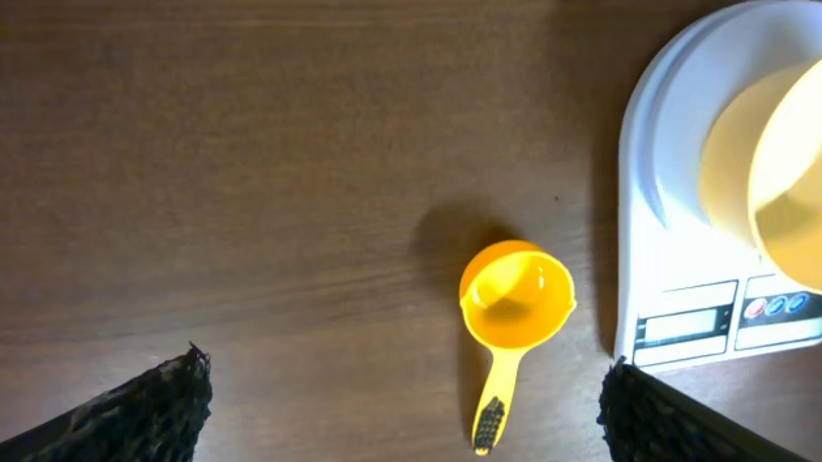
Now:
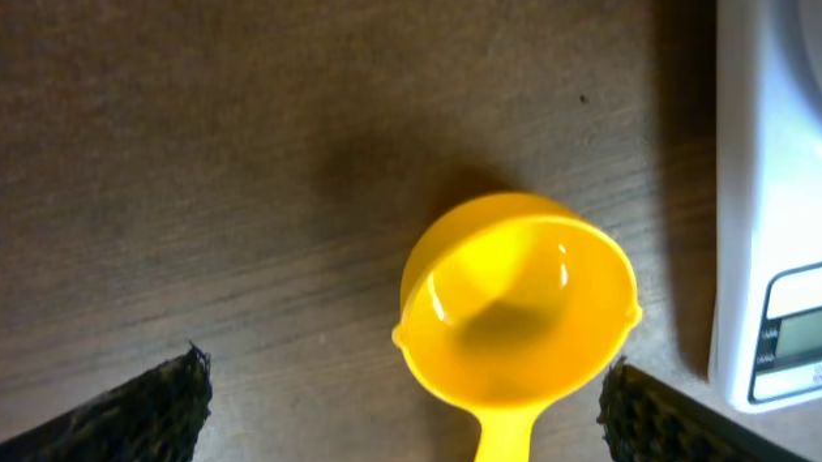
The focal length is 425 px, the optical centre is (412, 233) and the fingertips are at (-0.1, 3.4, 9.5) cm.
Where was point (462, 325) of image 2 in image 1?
[487, 307]
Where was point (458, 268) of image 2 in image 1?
[488, 277]
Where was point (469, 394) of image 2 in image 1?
[490, 339]
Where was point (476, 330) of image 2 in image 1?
[494, 311]
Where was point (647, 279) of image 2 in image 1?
[584, 294]
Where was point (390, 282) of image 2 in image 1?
[451, 281]
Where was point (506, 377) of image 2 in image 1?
[508, 335]
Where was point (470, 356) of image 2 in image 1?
[490, 323]
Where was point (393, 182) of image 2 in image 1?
[460, 228]
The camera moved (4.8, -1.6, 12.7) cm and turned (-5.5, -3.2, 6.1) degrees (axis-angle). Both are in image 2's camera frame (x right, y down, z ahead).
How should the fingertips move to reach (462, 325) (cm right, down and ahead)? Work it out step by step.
Match in image 1: (487, 307)
Lens distortion: small
Without the rotation = (487, 307) rotated by (5.5, 3.2, -6.1) degrees = (516, 257)
Disparity in y = 257 - 325 = -68 px
Pixels from centre = 257 - 233 = 24 px
Depth = (focal length * move down - pixels from centre * move ahead) / disparity = (425 * (-1.6) - 24 * 12.7) / (-68) = (-680 - 304.8) / (-68) = -984.8 / (-68) = 14.5 cm
Right of the camera = (x - centre x) * depth / focal length = (462 - 412) * 14.5 / 425 = 1.7 cm
Down from the camera = (y - centre y) * depth / focal length = (325 - 233) * 14.5 / 425 = 3.1 cm
From the fingertips = (right, down, depth) - fingertips = (1.7, 3.1, 14.5) - (-0.1, 3.4, 9.5) = (1.8, -0.3, 5.0) cm
Is that point where the fingertips would close? no
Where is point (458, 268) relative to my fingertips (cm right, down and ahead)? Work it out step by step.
Match in image 1: (488, 277)
Lens distortion: small
Without the rotation = (488, 277) rotated by (5.5, 3.2, -6.1) degrees = (514, 227)
Disparity in x = 514 - 458 = 56 px
Pixels from centre = 514 - 412 = 102 px
Depth = (focal length * move right - pixels from centre * move ahead) / disparity = (425 * 4.8 - 102 * 12.7) / 56 = (2040 - 1295.4) / 56 = 744.6 / 56 = 13.3 cm
Right of the camera = (x - centre x) * depth / focal length = (458 - 412) * 13.3 / 425 = 1.4 cm
Down from the camera = (y - centre y) * depth / focal length = (268 - 233) * 13.3 / 425 = 1.1 cm
From the fingertips = (right, down, depth) - fingertips = (1.4, 1.1, 13.3) - (-0.1, 3.4, 9.5) = (1.5, -2.3, 3.8) cm
Is that point where the fingertips would close? no
